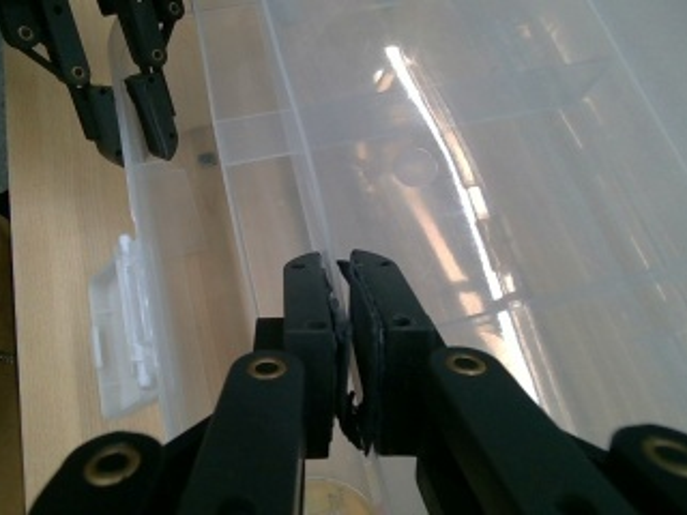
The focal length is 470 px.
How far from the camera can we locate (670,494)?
5.4 centimetres

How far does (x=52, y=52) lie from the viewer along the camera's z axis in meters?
0.179

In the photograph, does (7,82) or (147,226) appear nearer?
(147,226)

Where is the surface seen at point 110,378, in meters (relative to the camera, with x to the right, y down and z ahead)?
(-0.105, 0.055, 0.199)

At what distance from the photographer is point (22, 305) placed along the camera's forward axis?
0.829 feet

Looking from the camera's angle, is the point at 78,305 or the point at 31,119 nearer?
the point at 78,305

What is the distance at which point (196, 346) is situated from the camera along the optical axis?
0.857 feet

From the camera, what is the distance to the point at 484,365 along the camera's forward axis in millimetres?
74

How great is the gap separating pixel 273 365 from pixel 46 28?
0.182 metres

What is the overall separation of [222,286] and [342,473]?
125 mm

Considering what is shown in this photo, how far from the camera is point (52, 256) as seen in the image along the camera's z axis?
0.877ft

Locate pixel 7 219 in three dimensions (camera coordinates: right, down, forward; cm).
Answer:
(-23.8, -2.7, 30.6)

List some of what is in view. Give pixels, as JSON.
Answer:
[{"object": "inner tray", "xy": [295, 194]}]

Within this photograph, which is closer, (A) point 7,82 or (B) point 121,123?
(B) point 121,123

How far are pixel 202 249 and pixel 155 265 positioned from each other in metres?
0.097

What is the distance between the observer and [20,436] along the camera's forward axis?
0.811 feet

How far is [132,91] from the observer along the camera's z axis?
0.208 meters

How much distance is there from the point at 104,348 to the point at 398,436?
0.557 ft
